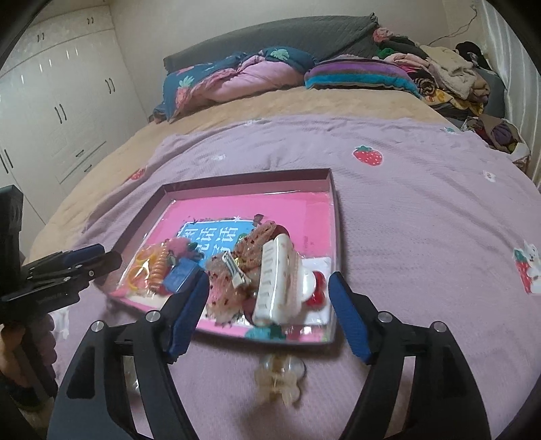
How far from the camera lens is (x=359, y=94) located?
737 mm

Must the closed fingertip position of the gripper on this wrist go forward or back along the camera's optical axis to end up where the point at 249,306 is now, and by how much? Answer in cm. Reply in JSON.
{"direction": "forward", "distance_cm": 4.0}

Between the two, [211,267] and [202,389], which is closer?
[202,389]

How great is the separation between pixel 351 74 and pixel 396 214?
95.4 centimetres

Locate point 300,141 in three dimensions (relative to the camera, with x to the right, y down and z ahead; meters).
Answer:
(0.070, -0.176, 0.427)

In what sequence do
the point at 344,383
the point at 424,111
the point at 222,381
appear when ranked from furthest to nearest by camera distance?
1. the point at 424,111
2. the point at 222,381
3. the point at 344,383

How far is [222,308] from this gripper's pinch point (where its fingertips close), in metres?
0.071

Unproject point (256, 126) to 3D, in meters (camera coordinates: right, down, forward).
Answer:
(-0.034, -0.271, 0.543)

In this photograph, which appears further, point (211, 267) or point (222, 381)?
point (211, 267)

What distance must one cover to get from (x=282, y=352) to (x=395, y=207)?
8.65 inches

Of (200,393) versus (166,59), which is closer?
(200,393)

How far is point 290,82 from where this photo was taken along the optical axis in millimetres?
1026

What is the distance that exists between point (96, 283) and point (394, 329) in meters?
0.328

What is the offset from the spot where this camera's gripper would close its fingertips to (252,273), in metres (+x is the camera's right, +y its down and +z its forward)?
(-0.015, 0.009, 0.052)

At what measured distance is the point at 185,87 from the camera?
0.989 meters

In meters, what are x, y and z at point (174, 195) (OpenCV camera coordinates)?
(-0.180, -0.051, 0.366)

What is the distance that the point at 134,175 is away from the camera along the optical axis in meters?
0.469

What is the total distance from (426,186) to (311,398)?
0.315 m

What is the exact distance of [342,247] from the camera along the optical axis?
21.9cm

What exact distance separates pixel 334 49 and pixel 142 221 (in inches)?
76.19

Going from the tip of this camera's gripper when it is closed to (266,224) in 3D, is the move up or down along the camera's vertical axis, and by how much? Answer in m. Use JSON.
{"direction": "up", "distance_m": 0.034}

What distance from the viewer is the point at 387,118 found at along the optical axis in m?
0.481

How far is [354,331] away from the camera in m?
0.076

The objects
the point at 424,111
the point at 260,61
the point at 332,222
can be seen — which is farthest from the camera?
the point at 260,61

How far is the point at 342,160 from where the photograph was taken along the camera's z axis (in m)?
0.342

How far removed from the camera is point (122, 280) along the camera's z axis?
24.9 centimetres
